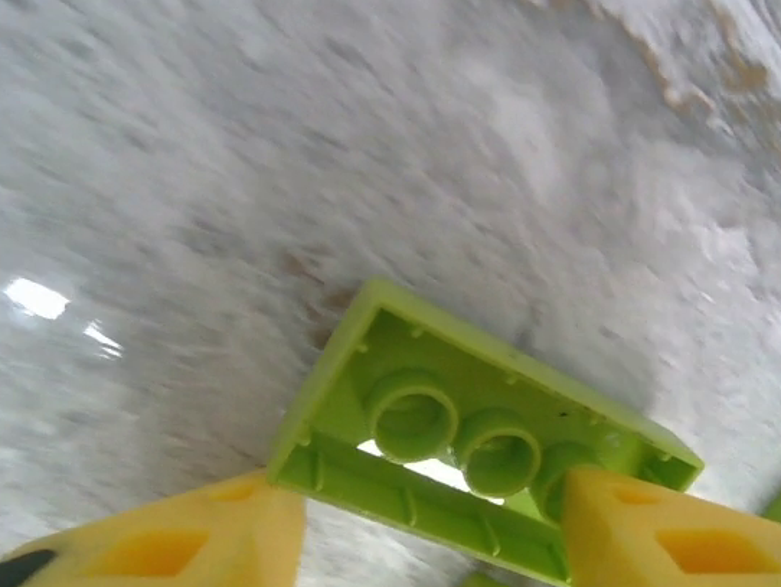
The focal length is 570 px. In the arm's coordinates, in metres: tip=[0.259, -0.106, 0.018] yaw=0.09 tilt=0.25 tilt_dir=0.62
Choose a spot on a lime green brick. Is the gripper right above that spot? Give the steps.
Lime green brick: at (445, 414)
Going straight down, the gripper lands at: (431, 499)
Offset right in the image ≈ 0.002 m
Offset up in the image ≈ 0.018 m
Image right, in the arm's axes = (cos(yaw), sin(yaw)) = (cos(0.09), sin(0.09)) = (0.996, 0.090)
Image up, in the arm's axes = (-sin(yaw), cos(yaw)) = (-0.090, 0.996)
Move = offset right * image right + offset up * image up = 0.002 * (0.996, 0.090) + 0.018 * (-0.090, 0.996) = (0.000, 0.018) m
Goal = tip + move = (0.259, -0.106) + (0.000, 0.018) = (0.259, -0.088) m
Length of the move = sqrt(0.000^2 + 0.018^2) = 0.018 m
Lined up (within 0.02 m)? 0.018 < 0.02, so yes
